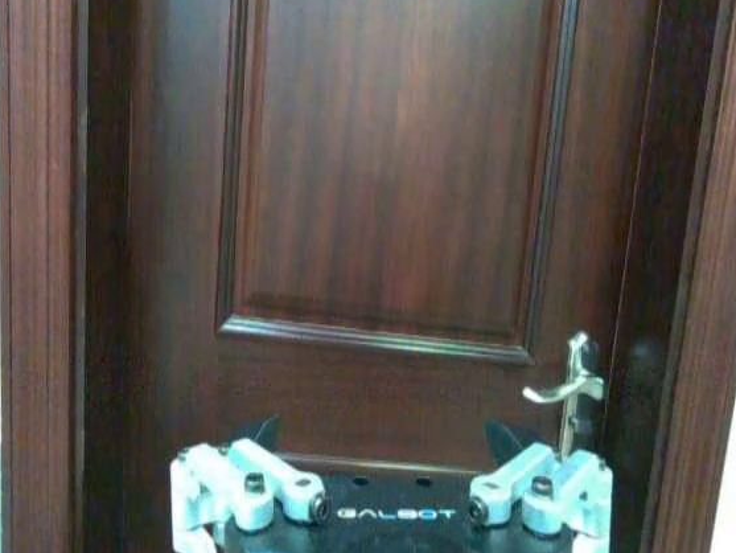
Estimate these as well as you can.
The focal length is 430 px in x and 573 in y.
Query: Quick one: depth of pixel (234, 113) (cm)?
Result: 50.3 centimeters
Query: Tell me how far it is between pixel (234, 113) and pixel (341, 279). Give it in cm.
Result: 19.2 centimeters
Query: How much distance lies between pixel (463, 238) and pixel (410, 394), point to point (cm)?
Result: 16.0 centimeters
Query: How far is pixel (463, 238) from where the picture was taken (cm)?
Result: 53.5 centimeters
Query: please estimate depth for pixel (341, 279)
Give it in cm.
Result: 52.9 centimeters
